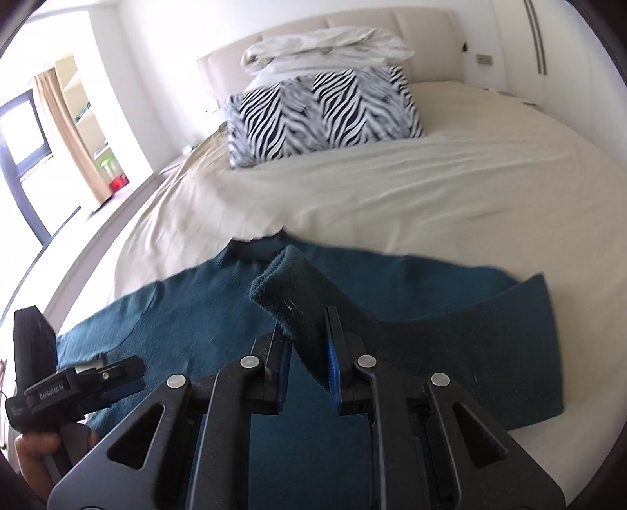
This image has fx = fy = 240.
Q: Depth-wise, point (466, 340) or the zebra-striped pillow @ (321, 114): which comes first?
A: point (466, 340)
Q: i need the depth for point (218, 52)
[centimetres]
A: 125.7 cm
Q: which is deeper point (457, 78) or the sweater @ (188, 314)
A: point (457, 78)
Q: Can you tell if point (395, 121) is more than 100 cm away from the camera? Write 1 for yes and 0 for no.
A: 0
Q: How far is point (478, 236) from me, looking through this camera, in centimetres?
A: 27.9 cm
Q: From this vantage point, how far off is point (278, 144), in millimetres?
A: 610 mm
